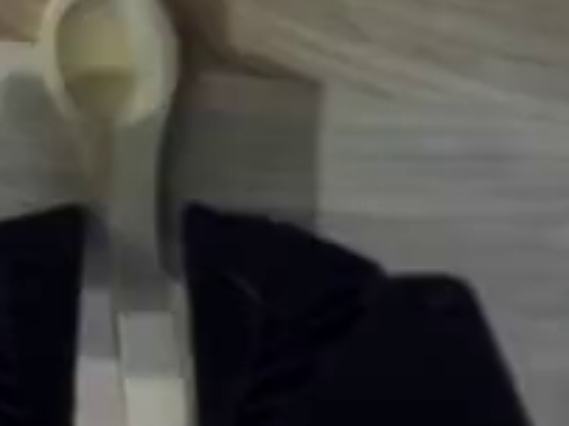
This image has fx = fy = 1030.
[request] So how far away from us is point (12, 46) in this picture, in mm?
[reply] 182 millimeters
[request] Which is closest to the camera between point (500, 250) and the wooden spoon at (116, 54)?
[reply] The wooden spoon at (116, 54)
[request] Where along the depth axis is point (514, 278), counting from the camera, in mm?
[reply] 221 millimeters
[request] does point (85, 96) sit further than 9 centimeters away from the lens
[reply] Yes
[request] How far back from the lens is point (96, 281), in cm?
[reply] 21.9 centimeters
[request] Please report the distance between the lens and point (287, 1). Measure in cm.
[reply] 18.3 centimeters
